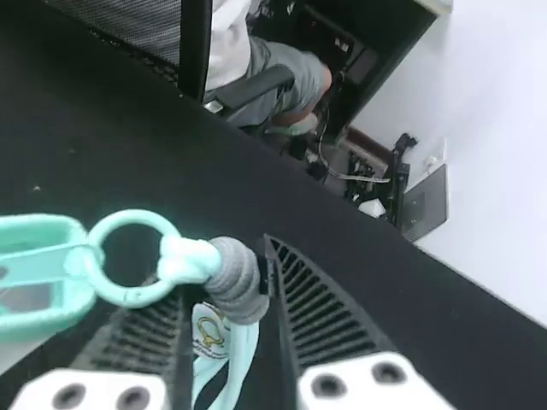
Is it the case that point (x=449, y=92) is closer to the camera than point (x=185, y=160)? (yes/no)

no

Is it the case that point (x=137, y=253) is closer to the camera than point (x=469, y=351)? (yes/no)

yes

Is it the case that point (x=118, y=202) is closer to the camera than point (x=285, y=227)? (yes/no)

yes

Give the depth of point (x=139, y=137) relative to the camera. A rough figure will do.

37 cm

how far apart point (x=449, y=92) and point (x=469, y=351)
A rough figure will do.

87 cm

